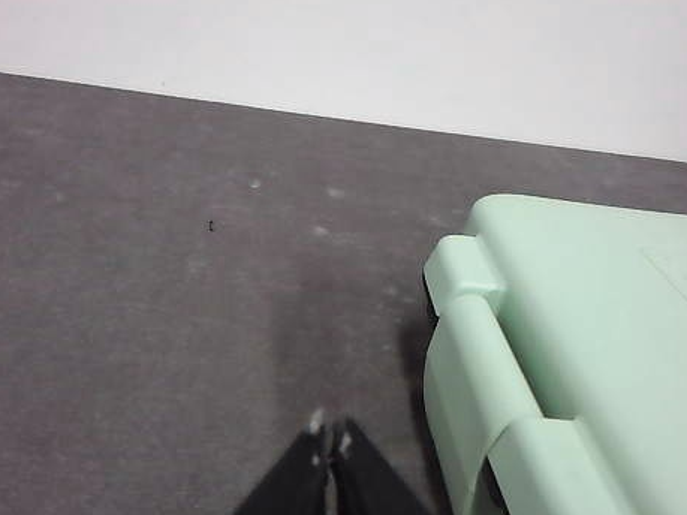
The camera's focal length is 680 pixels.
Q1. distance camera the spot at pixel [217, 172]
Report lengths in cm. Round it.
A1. 54 centimetres

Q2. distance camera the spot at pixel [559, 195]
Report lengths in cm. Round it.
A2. 62 centimetres

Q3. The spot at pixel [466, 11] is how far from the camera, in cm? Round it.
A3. 67 centimetres

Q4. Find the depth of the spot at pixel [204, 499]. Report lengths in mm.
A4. 260 millimetres

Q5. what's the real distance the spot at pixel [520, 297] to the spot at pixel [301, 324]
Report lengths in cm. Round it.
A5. 14 centimetres

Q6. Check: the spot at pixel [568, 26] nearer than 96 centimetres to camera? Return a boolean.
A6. True

